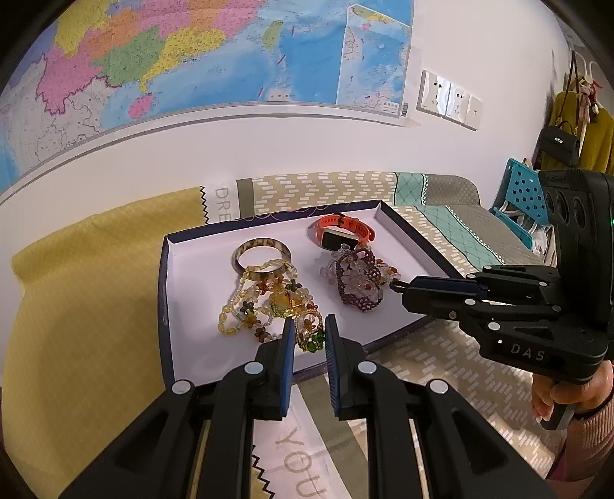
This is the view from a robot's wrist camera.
How far is the spot at (267,217) to the spot at (226,236)?
Options: 0.053 m | 0.108 m
0.053 m
Depth estimate for the spot at (226,236), please.
Options: 0.263 m | 0.125 m
0.263 m
depth from camera for the spot at (254,378)
Options: 0.020 m | 0.073 m | 0.011 m | 0.039 m
0.073 m
What distance is there between the spot at (274,173) and the spot at (282,70)?
Options: 0.159 m | 0.047 m | 0.026 m | 0.087 m
0.159 m
For the spot at (282,70) and the spot at (243,346), which is farther from the camera?
Options: the spot at (243,346) | the spot at (282,70)
the spot at (282,70)
The spot at (267,217) — depth?
Options: 0.274 m | 0.571 m | 0.189 m | 0.395 m
0.274 m
How much is the distance from the spot at (243,346) to the spot at (201,320)?
Options: 0.047 m | 0.031 m
0.047 m
What's the distance from my viewpoint to the spot at (274,173)?
Options: 0.681 m | 0.338 m | 0.167 m
0.338 m
